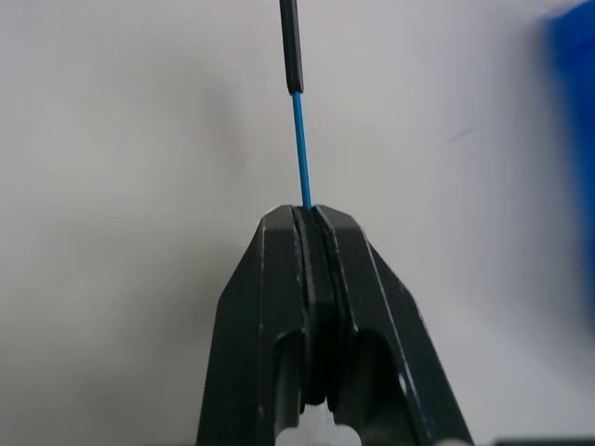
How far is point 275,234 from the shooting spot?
0.231 feet

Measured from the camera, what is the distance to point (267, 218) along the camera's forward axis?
2.98 inches

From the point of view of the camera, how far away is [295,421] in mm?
63

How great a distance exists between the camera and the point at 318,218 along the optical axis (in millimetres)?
79

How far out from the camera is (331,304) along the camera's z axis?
0.060 m

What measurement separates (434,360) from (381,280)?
16mm

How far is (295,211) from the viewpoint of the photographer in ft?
0.265

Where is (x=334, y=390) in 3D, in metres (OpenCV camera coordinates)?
(0.007, 0.031, 0.065)

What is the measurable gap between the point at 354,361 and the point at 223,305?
2.4 cm

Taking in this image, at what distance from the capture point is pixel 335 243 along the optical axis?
69 mm

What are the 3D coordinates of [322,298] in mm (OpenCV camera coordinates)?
(5, 13, 60)

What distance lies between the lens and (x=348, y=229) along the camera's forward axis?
72 millimetres

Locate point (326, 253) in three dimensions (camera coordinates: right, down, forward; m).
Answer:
(0.006, 0.006, 0.069)

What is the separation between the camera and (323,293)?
6.1 cm
